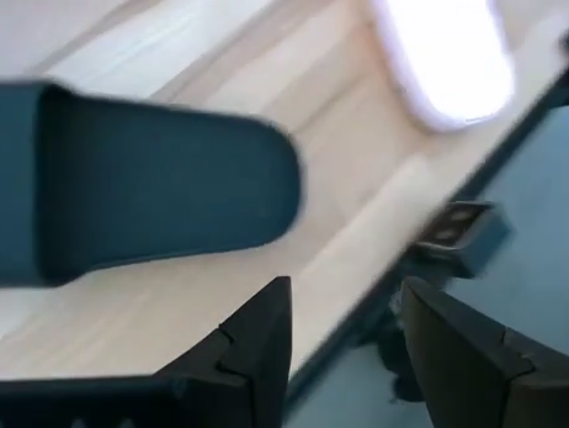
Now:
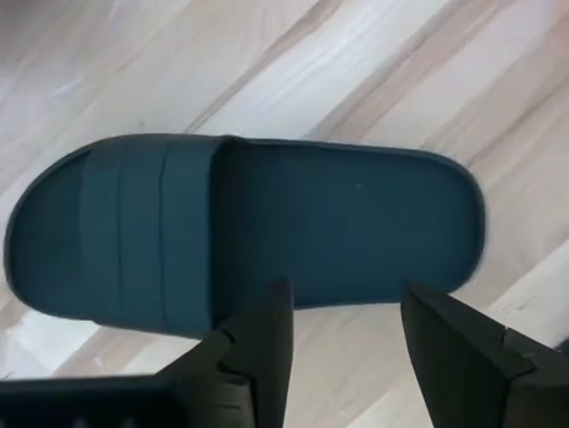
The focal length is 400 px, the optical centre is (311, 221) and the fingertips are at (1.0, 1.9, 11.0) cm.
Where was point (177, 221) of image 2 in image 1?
out of view
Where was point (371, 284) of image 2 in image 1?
[202, 237]
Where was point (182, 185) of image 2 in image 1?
[3, 123]
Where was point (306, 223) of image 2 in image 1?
[140, 178]
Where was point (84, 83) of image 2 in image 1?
out of view
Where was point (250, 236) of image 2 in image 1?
[82, 190]
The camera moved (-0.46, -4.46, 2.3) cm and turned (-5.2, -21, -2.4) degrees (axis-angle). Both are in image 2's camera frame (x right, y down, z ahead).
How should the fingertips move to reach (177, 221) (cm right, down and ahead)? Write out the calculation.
Same point in image 1: out of view, so can't triangulate
Depth by eye ≈ 16.6 cm
Right of the camera = (x − centre x) × depth ÷ focal length = (177 − 311) × 16.6 ÷ 400 = -5.6 cm
Down from the camera = (y − centre y) × depth ÷ focal length = (221 − 221) × 16.6 ÷ 400 = 0.0 cm
Offset = (right, down, depth) − fingertips = (-5.6, 0.0, 16.6) − (1.0, 1.9, 11.0) = (-6.6, -1.9, 5.6) cm
Would the fingertips close on that exact spot? no
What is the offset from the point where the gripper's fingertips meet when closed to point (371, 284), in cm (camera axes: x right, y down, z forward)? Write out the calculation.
Same point in image 1: (202, 237)
Lens distortion: small
Corrected for the turn = (202, 237) rotated by (5.2, 21, 2.4) degrees = (352, 199)
Parallax in y = 199 − 284 = -85 px
Pixels from centre = 199 − 221 = -22 px
Depth = (focal length × move down − pixels from centre × move ahead) ÷ parallax = (400 × (-4.46) − (-22) × 2.3) ÷ (-85) = (-1784 − (-50.6)) ÷ (-85) = -1733.4 ÷ (-85) = 20.4 cm
Right of the camera = (x − centre x) × depth ÷ focal length = (371 − 311) × 20.4 ÷ 400 = 3.1 cm
Down from the camera = (y − centre y) × depth ÷ focal length = (284 − 221) × 20.4 ÷ 400 = 3.2 cm
Offset = (right, down, depth) − fingertips = (3.1, 3.2, 20.4) − (1.0, 1.9, 11.0) = (2.1, 1.3, 9.4) cm
Would the fingertips close on that exact spot? no
